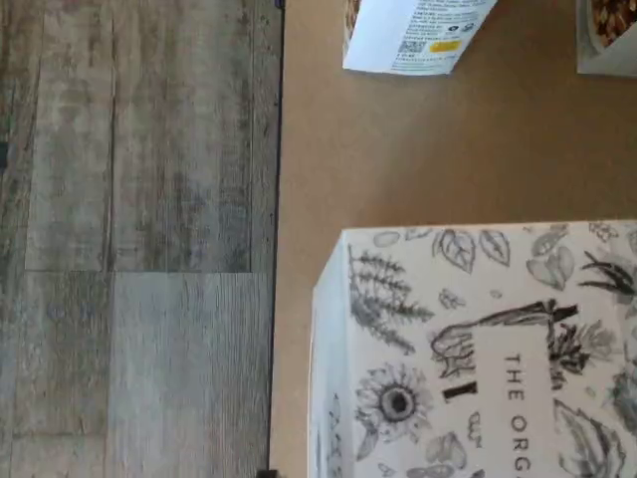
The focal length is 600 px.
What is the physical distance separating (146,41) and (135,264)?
145mm

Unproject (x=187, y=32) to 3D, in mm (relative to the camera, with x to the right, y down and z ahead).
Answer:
(-91, -142, 393)

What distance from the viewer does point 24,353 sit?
0.357m

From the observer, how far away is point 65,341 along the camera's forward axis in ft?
1.180

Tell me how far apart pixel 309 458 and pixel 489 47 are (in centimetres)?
23.3

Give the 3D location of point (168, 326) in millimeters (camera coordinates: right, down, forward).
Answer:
(-96, 46, 366)

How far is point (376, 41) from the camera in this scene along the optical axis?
0.928 feet

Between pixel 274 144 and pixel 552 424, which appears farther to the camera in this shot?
pixel 274 144

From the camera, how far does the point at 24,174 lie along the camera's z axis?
1.220 feet

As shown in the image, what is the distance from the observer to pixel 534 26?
1.081 ft

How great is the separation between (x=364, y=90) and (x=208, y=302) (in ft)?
0.518

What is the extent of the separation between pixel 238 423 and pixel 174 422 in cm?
3.7

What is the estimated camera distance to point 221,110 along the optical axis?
0.388 meters

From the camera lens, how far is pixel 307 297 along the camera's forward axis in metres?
0.299

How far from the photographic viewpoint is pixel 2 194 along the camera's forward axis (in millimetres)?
369

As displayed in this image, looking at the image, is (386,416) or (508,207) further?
(508,207)

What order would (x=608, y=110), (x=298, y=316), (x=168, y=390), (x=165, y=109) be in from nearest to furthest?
(x=298, y=316), (x=608, y=110), (x=168, y=390), (x=165, y=109)

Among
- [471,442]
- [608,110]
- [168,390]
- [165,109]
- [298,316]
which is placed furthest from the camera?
[165,109]

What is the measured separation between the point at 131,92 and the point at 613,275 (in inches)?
13.24

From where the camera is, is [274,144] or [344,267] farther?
[274,144]

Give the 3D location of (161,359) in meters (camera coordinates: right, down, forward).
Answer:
(-0.100, 0.066, 0.363)

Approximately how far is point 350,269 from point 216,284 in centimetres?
26.0

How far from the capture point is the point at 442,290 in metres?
0.121
